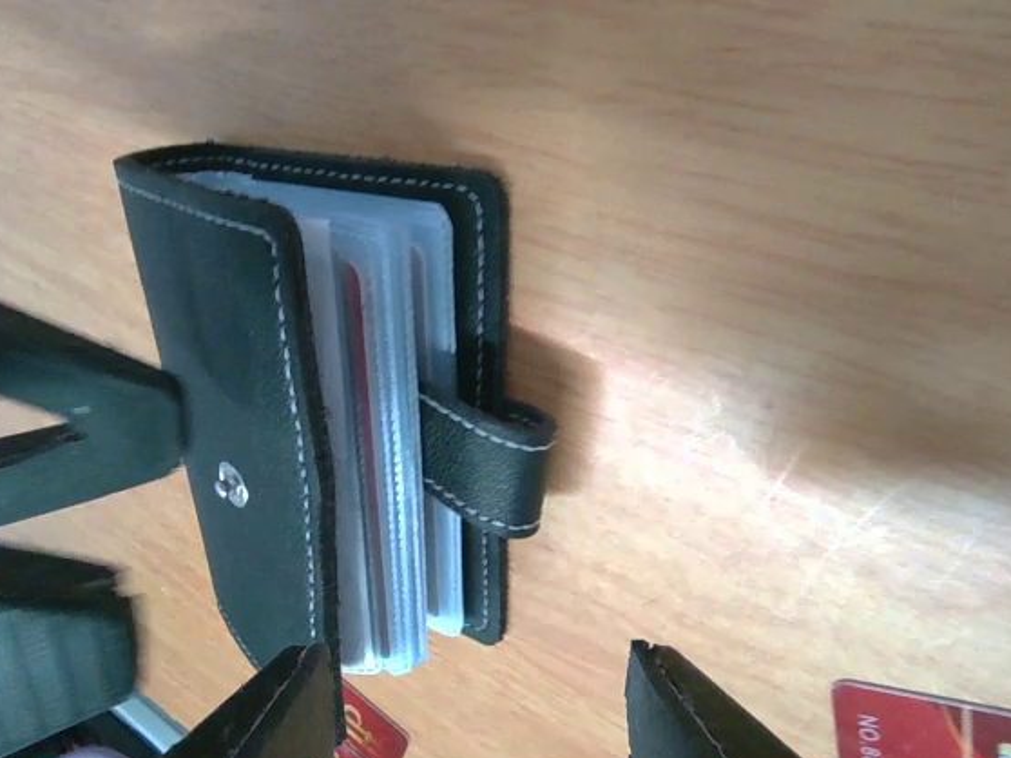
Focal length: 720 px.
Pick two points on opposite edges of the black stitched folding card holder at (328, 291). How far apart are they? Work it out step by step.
True size ≈ 10.0 cm
Edges: (304, 154), (415, 663)
Size in the image = √((415 - 304)² + (663 - 154)²) = 521 px
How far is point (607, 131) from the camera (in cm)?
10.1
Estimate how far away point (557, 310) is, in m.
0.119
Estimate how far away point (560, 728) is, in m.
0.167
